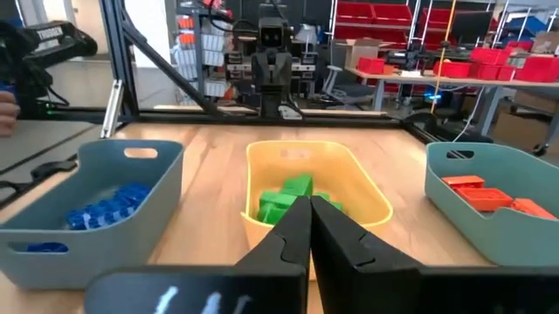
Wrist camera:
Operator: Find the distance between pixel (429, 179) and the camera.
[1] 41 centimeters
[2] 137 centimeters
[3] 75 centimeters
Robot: [1] 41 centimeters
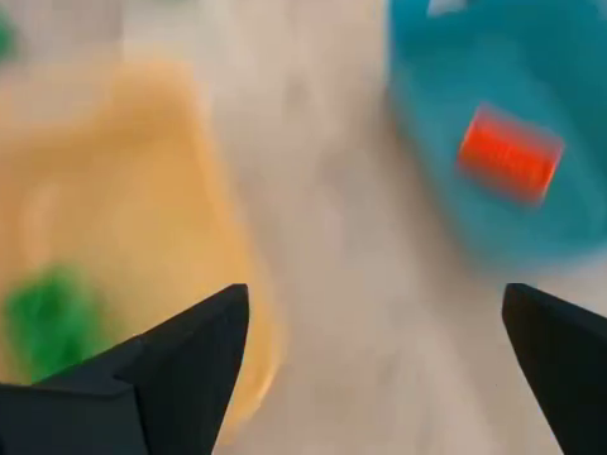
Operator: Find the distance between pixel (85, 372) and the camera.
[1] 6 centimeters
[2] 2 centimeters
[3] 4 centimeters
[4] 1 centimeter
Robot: [1] 6 centimeters
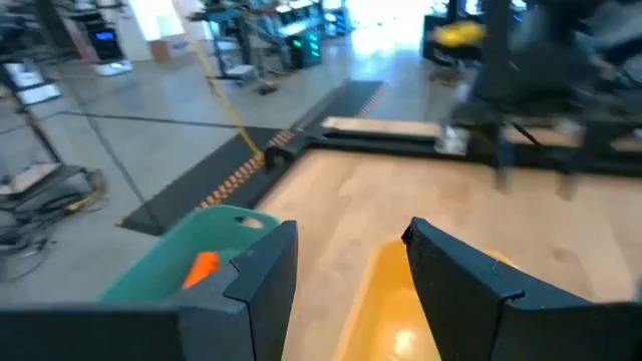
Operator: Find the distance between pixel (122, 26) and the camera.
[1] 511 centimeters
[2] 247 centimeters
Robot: [1] 511 centimeters
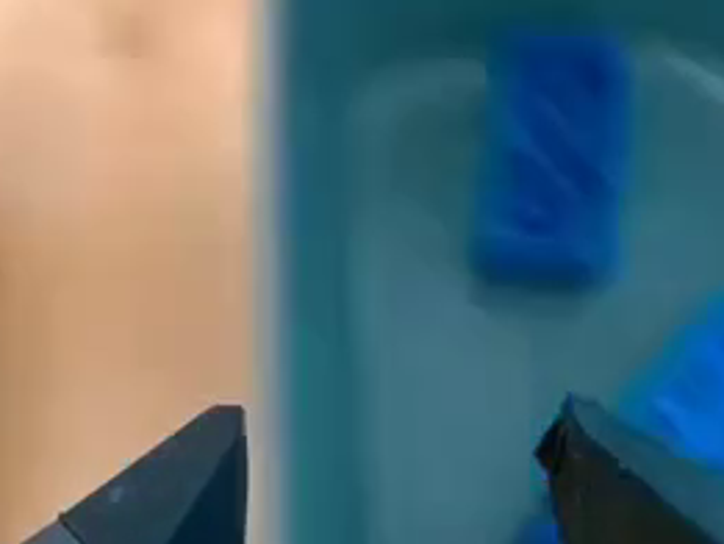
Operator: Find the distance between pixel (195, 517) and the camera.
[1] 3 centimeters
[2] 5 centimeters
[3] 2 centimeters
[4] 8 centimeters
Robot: [4] 8 centimeters
